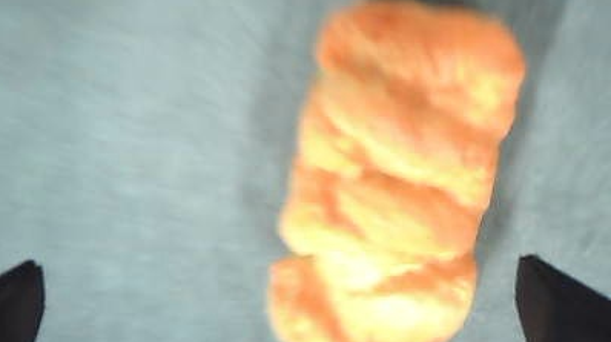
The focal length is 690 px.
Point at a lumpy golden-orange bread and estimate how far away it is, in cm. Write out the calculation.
Position in the image: (409, 112)
Endpoints: (292, 169), (482, 211)
Span in the image = sqrt((482 - 292)**2 + (211 - 169)**2) = 195 px
Actual span ~ 5.5 cm
Depth = focal length * actual span / span in the image = 690 * 5.5 / 195 = 19.5 cm
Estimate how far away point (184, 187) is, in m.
0.243
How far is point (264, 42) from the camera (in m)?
0.228
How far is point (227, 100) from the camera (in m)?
0.234
